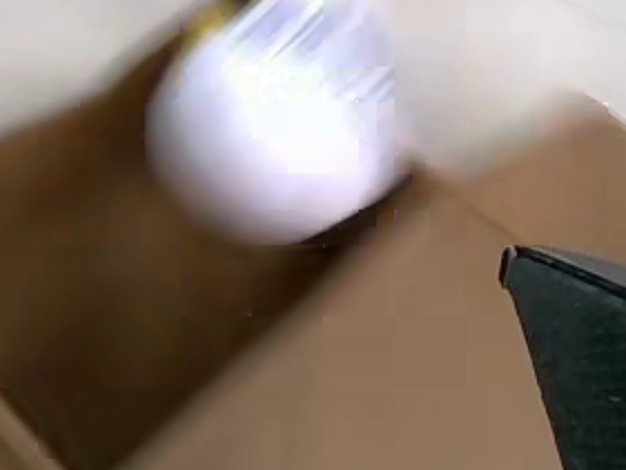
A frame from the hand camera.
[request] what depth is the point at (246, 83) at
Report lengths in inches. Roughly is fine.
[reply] 8 inches.
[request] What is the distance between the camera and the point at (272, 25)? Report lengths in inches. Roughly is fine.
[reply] 9 inches.
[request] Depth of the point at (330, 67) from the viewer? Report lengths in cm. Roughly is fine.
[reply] 22 centimeters.
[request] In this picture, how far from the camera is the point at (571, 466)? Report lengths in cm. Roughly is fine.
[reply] 10 centimeters.
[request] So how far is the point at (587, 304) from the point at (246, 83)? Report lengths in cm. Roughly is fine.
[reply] 13 centimeters.
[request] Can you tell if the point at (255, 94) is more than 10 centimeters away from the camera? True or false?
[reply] True.
